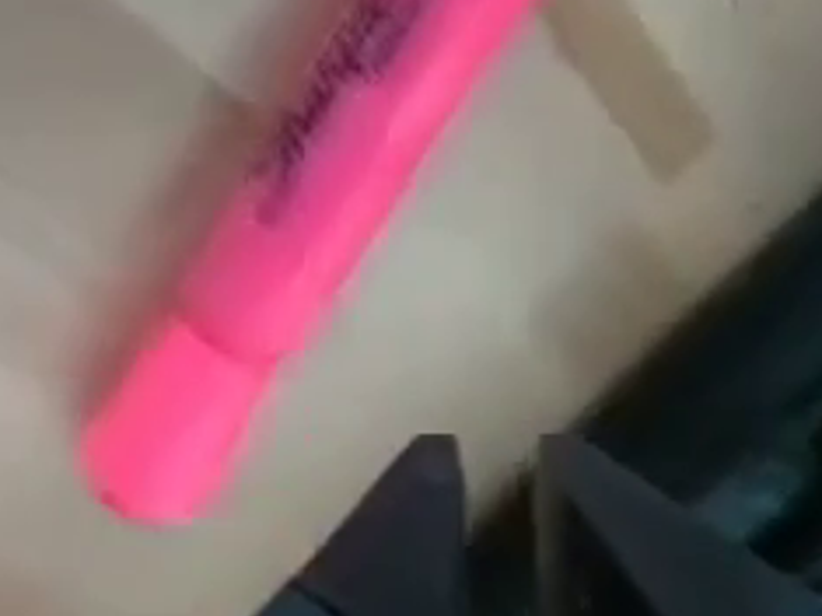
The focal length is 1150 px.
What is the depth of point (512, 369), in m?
0.19
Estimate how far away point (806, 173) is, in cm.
19.2
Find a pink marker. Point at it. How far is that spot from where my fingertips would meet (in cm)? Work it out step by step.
Where the fingertips would meet: pixel (520, 493), depth ≈ 10.9 cm
Pink marker: pixel (400, 43), depth ≈ 13.6 cm
Ahead = object depth − fingertip depth = 13.6 − 10.9 = 2.7 cm
Right of the fingertips ≈ -1.2 cm
Down from the fingertips ≈ -4.9 cm
Distance = √(ahead² + right² + down²) = √(2.7² + (-1.2)² + (-4.9)²) = 5.7 cm
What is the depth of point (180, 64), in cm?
14.1
